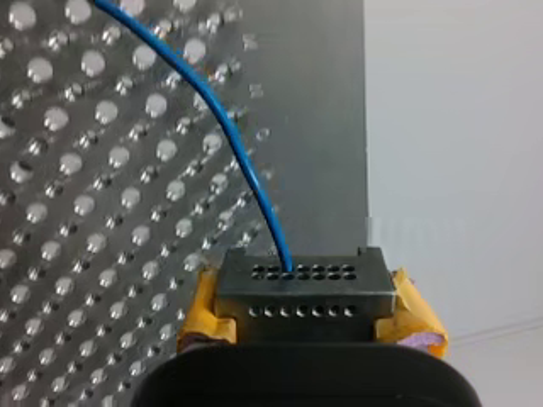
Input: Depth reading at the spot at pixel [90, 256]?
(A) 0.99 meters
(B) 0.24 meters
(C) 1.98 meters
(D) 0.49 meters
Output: B
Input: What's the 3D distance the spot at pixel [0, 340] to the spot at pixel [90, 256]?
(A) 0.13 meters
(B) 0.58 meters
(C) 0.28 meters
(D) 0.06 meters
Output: D
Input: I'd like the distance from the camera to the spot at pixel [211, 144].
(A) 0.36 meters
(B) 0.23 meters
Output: B
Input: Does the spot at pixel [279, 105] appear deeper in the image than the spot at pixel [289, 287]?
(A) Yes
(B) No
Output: A
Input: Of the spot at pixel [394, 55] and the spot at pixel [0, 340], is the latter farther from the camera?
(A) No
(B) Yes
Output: A
